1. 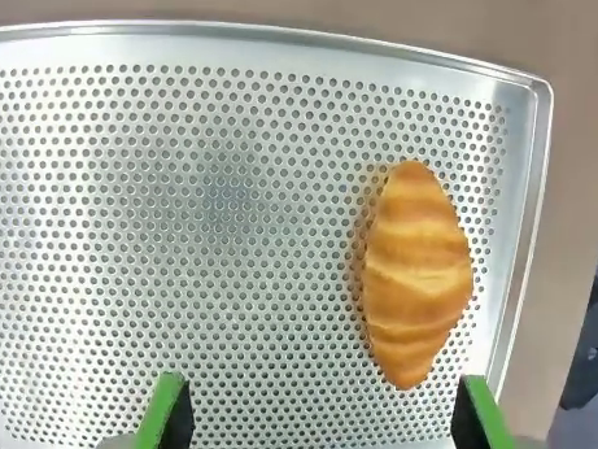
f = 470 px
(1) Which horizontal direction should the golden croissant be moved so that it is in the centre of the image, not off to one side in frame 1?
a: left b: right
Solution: a
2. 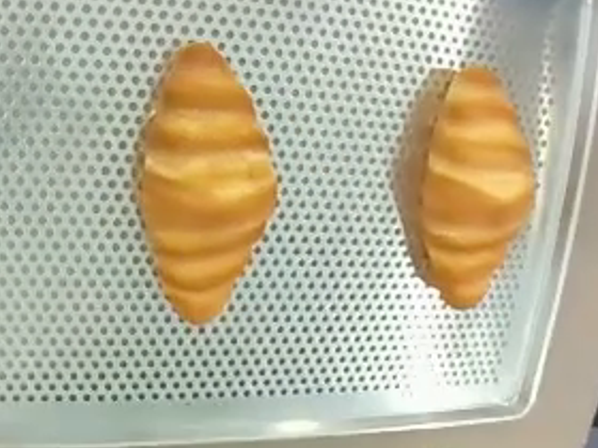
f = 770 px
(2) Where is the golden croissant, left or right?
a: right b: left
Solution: b
